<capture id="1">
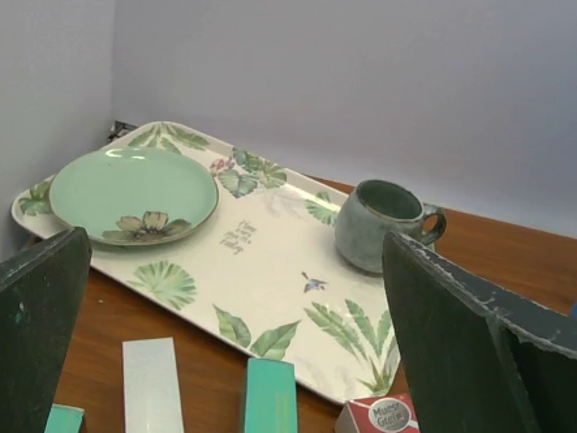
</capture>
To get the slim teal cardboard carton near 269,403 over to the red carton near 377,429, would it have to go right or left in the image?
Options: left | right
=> right
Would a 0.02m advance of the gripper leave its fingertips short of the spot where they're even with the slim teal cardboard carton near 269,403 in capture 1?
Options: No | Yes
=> Yes
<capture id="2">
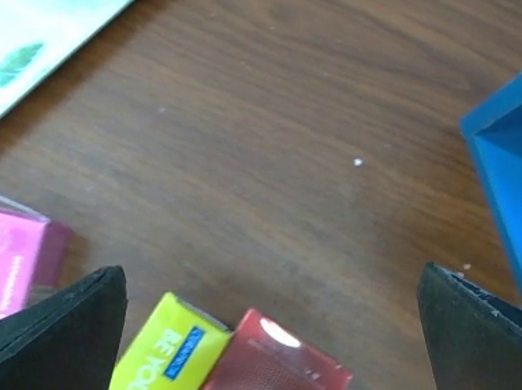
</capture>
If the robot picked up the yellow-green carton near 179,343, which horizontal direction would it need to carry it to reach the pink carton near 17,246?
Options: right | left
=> left
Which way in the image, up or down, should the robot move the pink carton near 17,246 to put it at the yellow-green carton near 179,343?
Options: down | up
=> down
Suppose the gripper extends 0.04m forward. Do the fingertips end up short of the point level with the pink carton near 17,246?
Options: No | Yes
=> Yes
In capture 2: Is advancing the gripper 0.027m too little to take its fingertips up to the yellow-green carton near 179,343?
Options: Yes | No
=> No
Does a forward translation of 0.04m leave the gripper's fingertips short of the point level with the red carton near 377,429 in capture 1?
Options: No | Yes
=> No
